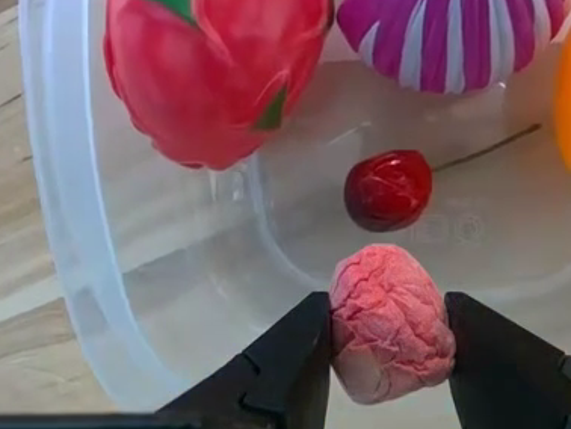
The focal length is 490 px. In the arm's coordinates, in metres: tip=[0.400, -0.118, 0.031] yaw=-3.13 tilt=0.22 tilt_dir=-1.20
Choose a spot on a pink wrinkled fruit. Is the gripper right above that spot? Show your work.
Pink wrinkled fruit: at (390, 327)
Where the gripper would land: (396, 317)
Gap right in the picture ~ -0.002 m
Gap up in the picture ~ 0.004 m
Picture right, in the arm's axes = (cos(yaw), sin(yaw)) = (cos(-3.13), sin(-3.13)) = (-1.000, -0.012)
Picture up, in the arm's axes = (-sin(yaw), cos(yaw)) = (0.012, -1.000)
Move = gap right * picture right + gap up * picture up = -0.002 * (-1.000, -0.012) + 0.004 * (0.012, -1.000) = (0.002, -0.004) m
New position = tip + move = (0.400, -0.118) + (0.002, -0.004) = (0.402, -0.122) m
Distance to move = sqrt(0.002**2 + (-0.004)**2) = 0.004 m
Lined up (within 0.02 m)? 0.004 < 0.02, so yes
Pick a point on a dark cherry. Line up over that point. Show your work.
Dark cherry: at (390, 191)
Where the gripper would land: (396, 317)
Gap right in the picture ~ -0.002 m
Gap up in the picture ~ 0.027 m
Picture right, in the arm's axes = (cos(yaw), sin(yaw)) = (cos(-3.13), sin(-3.13)) = (-1.000, -0.012)
Picture up, in the arm's axes = (-sin(yaw), cos(yaw)) = (0.012, -1.000)
Move = gap right * picture right + gap up * picture up = -0.002 * (-1.000, -0.012) + 0.027 * (0.012, -1.000) = (0.002, -0.027) m
New position = tip + move = (0.400, -0.118) + (0.002, -0.027) = (0.402, -0.145) m
Distance to move = sqrt(0.002**2 + (-0.027)**2) = 0.027 m
Lined up to begin with (within 0.02 m)? 0.027 >= 0.02, so no
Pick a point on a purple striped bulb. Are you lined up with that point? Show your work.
Purple striped bulb: at (458, 17)
Where the gripper would land: (396, 317)
Gap right in the picture ~ 0.011 m
Gap up in the picture ~ 0.061 m
Picture right, in the arm's axes = (cos(yaw), sin(yaw)) = (cos(-3.13), sin(-3.13)) = (-1.000, -0.012)
Picture up, in the arm's axes = (-sin(yaw), cos(yaw)) = (0.012, -1.000)
Move = gap right * picture right + gap up * picture up = 0.011 * (-1.000, -0.012) + 0.061 * (0.012, -1.000) = (-0.010, -0.061) m
New position = tip + move = (0.400, -0.118) + (-0.010, -0.061) = (0.390, -0.179) m
Distance to move = sqrt((-0.010)**2 + (-0.061)**2) = 0.062 m
Lined up (within 0.02 m)? 0.062 >= 0.02, so no
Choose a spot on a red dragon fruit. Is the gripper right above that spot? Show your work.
Red dragon fruit: at (215, 49)
Where the gripper would land: (396, 317)
Gap right in the picture ~ -0.035 m
Gap up in the picture ~ 0.055 m
Picture right, in the arm's axes = (cos(yaw), sin(yaw)) = (cos(-3.13), sin(-3.13)) = (-1.000, -0.012)
Picture up, in the arm's axes = (-sin(yaw), cos(yaw)) = (0.012, -1.000)
Move = gap right * picture right + gap up * picture up = -0.035 * (-1.000, -0.012) + 0.055 * (0.012, -1.000) = (0.036, -0.055) m
New position = tip + move = (0.400, -0.118) + (0.036, -0.055) = (0.436, -0.173) m
Distance to move = sqrt(0.036**2 + (-0.055)**2) = 0.066 m
Lined up (within 0.02 m)? 0.066 >= 0.02, so no
